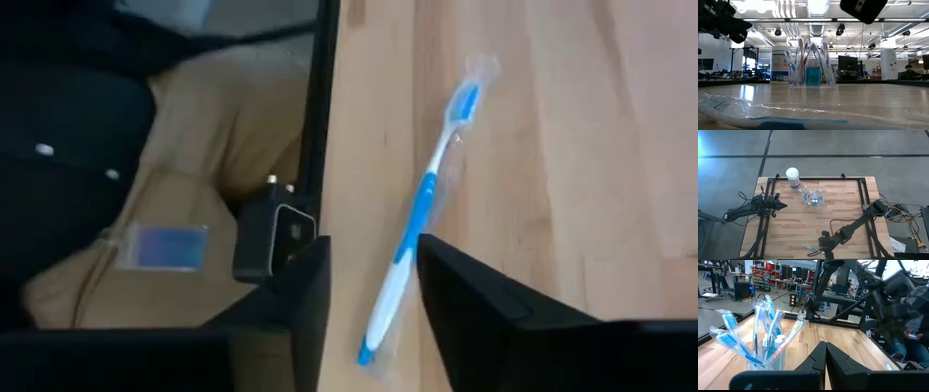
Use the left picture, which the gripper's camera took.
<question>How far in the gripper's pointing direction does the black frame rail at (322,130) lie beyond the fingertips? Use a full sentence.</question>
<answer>Projected onto the approach axis, the distance from the fingertips to the black frame rail at (322,130) comes to 167 millimetres.</answer>
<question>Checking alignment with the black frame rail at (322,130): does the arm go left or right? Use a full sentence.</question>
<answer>Relative to the gripper, the black frame rail at (322,130) is on the left.</answer>
